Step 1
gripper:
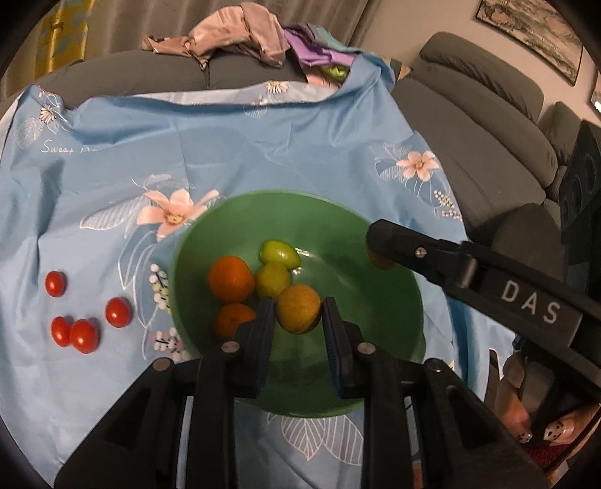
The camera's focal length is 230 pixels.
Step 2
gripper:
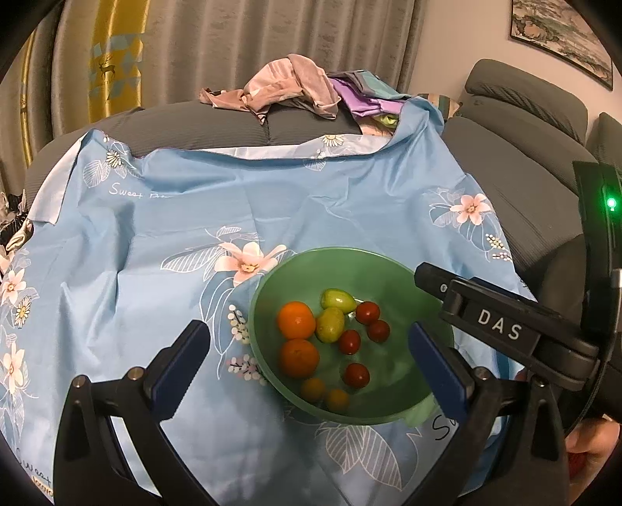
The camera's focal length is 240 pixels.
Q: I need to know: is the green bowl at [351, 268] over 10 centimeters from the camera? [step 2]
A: yes
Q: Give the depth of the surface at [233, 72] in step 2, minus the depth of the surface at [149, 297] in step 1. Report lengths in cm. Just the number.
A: 54.9
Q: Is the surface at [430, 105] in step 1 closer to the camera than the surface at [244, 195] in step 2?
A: no
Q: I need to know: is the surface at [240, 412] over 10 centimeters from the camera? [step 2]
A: yes
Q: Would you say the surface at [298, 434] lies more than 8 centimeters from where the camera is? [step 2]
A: yes
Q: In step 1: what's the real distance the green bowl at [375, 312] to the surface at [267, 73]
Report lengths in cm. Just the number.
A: 57.7
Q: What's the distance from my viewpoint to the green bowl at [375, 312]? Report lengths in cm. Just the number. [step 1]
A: 22.7
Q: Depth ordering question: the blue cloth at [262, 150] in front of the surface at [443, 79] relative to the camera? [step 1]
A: yes
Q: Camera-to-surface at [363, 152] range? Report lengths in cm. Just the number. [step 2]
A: 55.8
